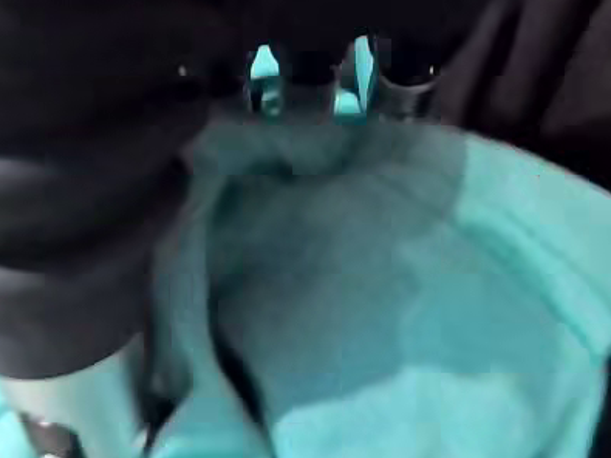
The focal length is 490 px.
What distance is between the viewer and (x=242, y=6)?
66 millimetres

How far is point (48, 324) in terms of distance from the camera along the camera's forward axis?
66mm

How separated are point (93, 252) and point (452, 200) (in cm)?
7.1

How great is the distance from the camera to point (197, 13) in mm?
60

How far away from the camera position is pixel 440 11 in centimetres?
9.2

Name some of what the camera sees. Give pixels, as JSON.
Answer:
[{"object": "teal garment", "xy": [398, 387]}]

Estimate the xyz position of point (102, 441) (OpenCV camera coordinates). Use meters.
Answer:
(-0.036, 0.038, 0.081)

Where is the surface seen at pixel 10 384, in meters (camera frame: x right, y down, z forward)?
(-0.050, 0.026, 0.074)

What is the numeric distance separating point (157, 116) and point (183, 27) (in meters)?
0.01

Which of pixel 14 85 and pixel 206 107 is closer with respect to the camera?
pixel 14 85

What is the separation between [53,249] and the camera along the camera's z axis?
61mm

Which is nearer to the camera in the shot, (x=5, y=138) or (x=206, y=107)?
(x=5, y=138)

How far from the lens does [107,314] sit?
73 millimetres

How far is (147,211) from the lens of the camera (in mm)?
68

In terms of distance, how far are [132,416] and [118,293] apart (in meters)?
0.03

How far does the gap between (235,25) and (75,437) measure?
72mm

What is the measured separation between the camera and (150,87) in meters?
0.06
